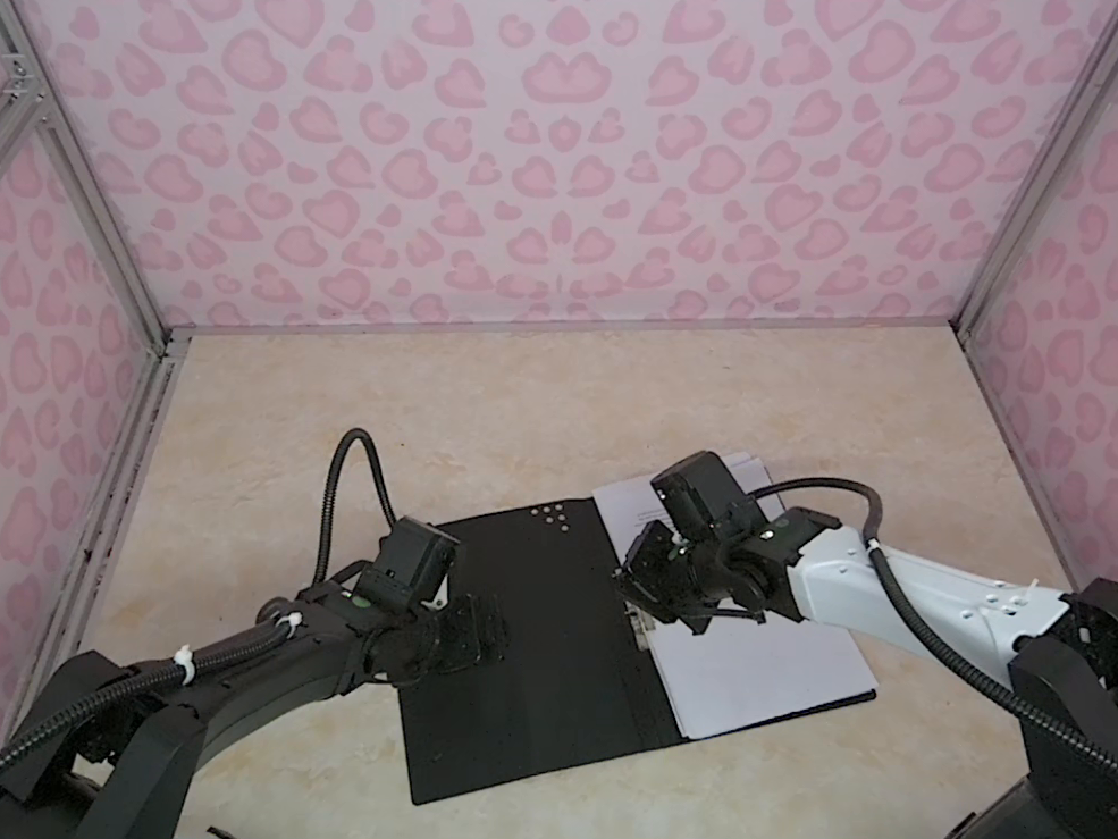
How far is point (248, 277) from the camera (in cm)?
120.2
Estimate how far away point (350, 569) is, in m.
0.724
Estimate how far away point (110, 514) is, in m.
1.070
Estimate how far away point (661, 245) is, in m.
1.165
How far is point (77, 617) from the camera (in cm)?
97.8
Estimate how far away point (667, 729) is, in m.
0.863
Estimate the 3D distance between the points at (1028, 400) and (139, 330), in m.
1.245
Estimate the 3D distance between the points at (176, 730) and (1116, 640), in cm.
53.4
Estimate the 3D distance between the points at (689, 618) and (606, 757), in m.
0.171
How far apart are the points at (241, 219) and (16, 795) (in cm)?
82.3
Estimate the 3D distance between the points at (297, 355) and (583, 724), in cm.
65.4
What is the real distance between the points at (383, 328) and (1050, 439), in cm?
91.6
